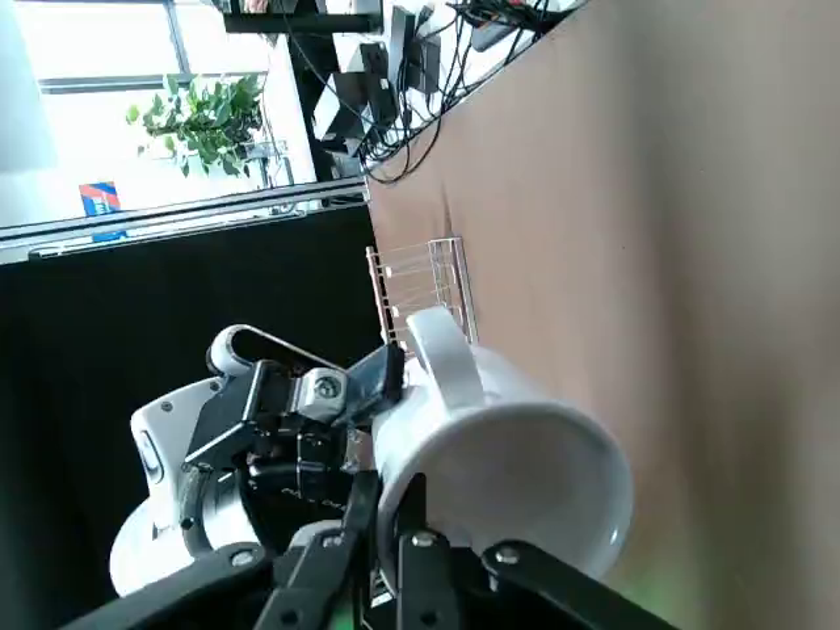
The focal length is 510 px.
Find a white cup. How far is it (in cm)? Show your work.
Pixel: (517, 466)
Edge pixels: (374, 451), (612, 437)
Span in the image = √((612 - 374)² + (451 - 437)²) = 238 px
Actual span ≈ 7.7 cm
Distance from the camera = focal length · actual span / span in the image = 510 · 7.7 / 238 = 16.5 cm
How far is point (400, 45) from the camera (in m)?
0.98
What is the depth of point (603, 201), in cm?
65.1
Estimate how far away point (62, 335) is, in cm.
123.3
